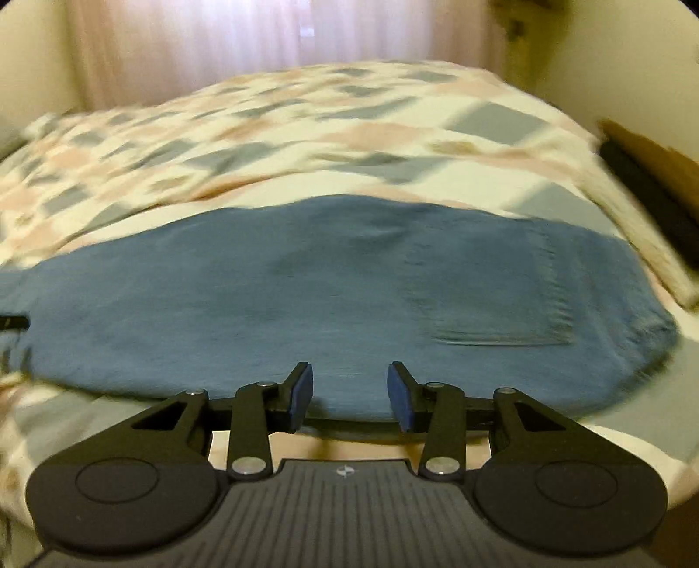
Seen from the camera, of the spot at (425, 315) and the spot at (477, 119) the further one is the spot at (477, 119).
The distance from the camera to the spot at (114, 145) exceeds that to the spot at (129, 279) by 17.4 inches.
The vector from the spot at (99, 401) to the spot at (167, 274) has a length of 5.5 inches.
